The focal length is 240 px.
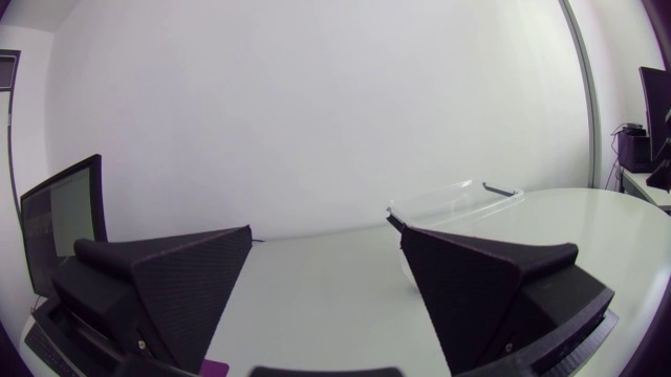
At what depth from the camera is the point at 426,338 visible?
0.296 m

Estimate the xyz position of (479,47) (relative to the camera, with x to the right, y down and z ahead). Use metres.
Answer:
(0.602, -0.482, 0.694)

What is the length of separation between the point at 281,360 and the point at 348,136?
2.197ft

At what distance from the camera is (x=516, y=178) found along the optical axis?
768 mm

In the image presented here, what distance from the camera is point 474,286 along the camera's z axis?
0.052 metres

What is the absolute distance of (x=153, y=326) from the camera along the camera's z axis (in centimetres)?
3.9

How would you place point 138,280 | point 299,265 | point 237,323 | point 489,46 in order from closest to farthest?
point 138,280 → point 237,323 → point 299,265 → point 489,46

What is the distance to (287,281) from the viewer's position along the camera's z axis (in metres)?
0.563

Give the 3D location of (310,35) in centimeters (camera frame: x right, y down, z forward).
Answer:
(-5.2, -47.3, 73.2)

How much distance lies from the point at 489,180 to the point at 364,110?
0.568m

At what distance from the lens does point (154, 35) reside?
745mm

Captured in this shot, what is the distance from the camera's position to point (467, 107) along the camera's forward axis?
29.19 inches

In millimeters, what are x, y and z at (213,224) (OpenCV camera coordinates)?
(-456, 219, 872)

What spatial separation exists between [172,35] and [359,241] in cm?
111.9

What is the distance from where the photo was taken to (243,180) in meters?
0.834

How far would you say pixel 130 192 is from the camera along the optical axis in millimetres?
886

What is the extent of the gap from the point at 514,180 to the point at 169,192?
1472mm

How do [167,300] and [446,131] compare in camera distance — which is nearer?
[167,300]

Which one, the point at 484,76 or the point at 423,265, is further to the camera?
the point at 484,76

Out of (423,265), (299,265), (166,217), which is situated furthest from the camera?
(166,217)

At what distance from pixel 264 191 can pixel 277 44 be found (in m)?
0.530

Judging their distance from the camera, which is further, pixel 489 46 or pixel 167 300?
pixel 489 46

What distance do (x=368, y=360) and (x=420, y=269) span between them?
0.327 metres
